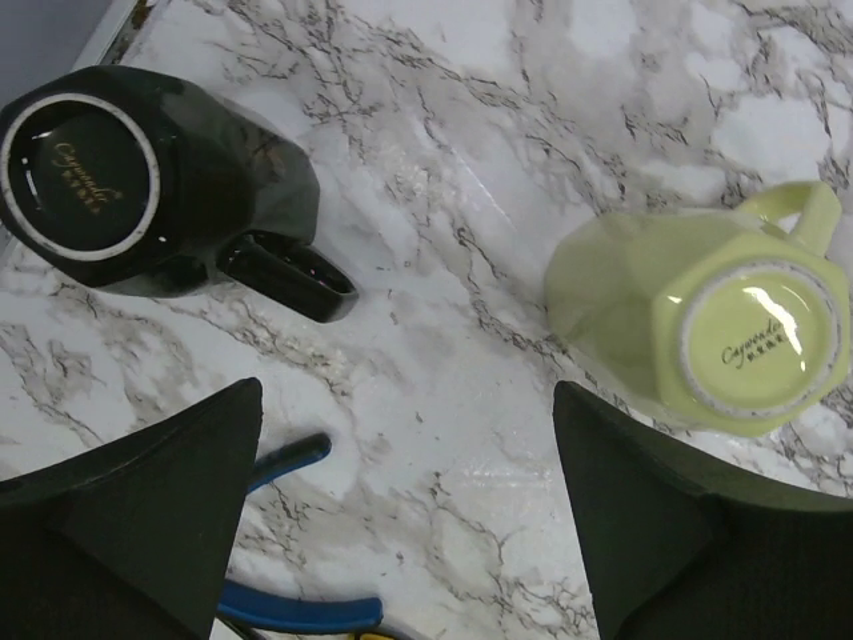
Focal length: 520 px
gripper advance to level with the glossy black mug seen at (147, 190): 0.044 meters.
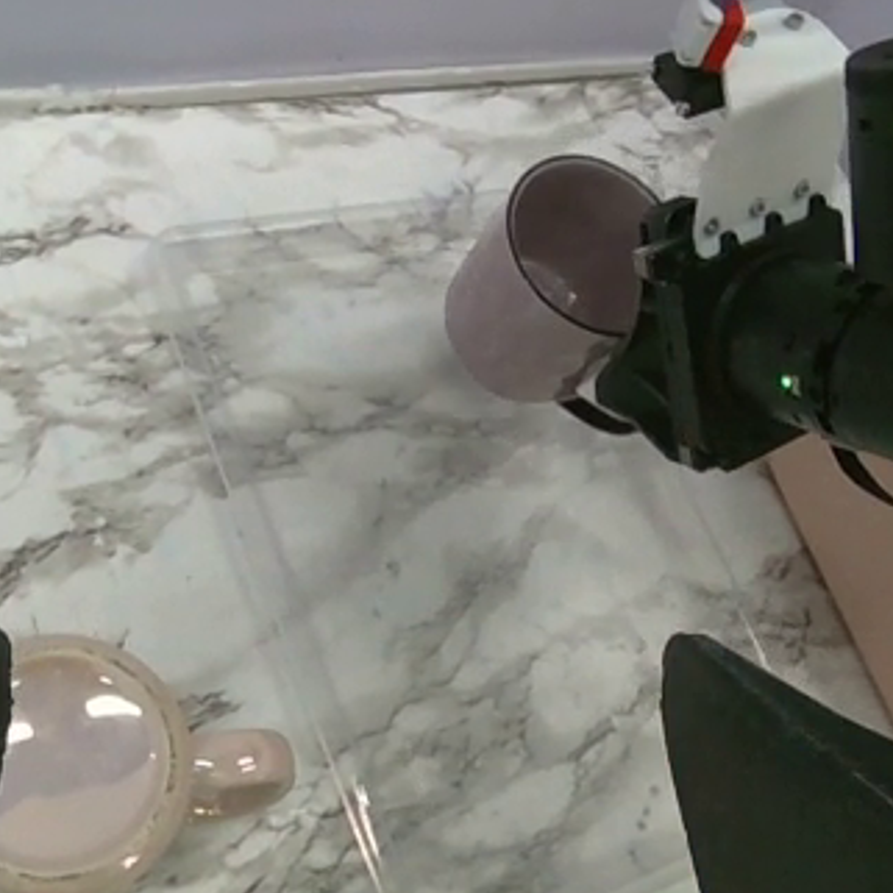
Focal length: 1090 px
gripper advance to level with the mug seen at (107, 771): 0.074 meters.
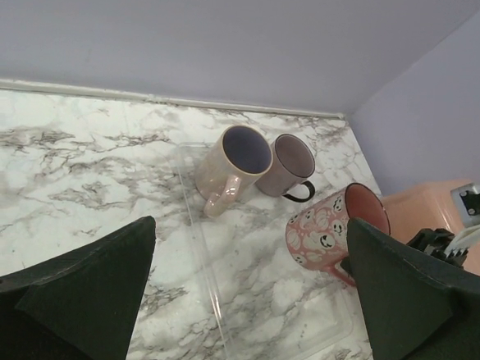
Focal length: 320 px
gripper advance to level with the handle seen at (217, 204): 0.189 meters.
